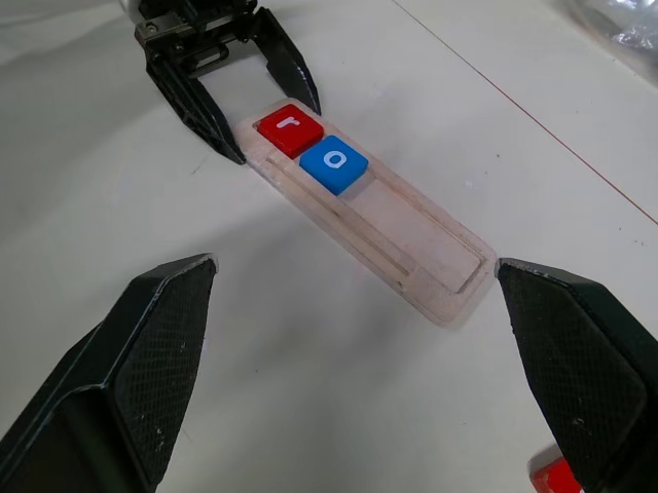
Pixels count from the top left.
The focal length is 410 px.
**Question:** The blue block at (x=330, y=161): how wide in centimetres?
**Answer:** 3.4cm

